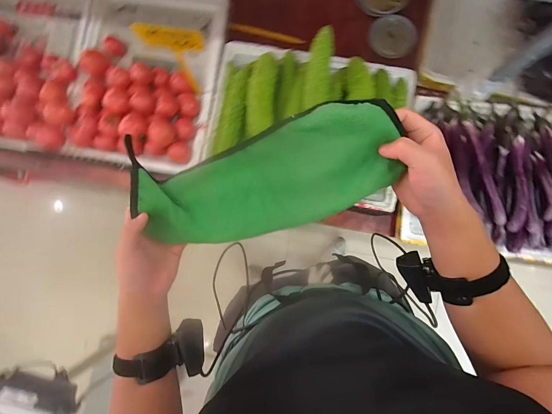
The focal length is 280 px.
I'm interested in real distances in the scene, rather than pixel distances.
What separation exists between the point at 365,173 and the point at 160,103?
72.1cm

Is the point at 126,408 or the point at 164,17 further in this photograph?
the point at 164,17

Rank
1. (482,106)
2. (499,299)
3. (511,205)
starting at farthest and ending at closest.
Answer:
(482,106) > (511,205) > (499,299)

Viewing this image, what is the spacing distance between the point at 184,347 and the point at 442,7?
3.757 feet

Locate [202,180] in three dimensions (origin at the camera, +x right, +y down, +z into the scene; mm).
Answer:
(-99, -36, 383)

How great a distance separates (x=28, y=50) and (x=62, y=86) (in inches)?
7.45

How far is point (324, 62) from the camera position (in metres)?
0.682

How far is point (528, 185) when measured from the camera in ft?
2.442

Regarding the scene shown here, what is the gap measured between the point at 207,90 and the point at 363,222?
0.653 meters

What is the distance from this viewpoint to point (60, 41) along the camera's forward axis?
95.7 cm

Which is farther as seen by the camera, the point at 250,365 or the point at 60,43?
the point at 60,43

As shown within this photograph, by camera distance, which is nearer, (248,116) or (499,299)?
(499,299)

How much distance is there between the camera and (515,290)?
33.3 centimetres

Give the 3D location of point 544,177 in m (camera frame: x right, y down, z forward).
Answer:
(0.708, -0.077, 0.748)

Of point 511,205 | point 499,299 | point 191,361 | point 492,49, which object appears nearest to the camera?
point 499,299

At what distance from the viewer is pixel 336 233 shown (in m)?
1.438

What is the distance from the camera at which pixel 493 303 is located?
1.104ft

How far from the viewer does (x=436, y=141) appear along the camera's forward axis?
29.9 centimetres

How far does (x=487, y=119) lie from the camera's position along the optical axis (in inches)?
32.35

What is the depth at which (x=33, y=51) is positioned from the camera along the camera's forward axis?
3.030 ft

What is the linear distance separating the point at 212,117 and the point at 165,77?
20.1cm

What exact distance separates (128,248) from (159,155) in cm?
56.7

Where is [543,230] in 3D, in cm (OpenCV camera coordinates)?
(71.1, 6.1, 75.4)
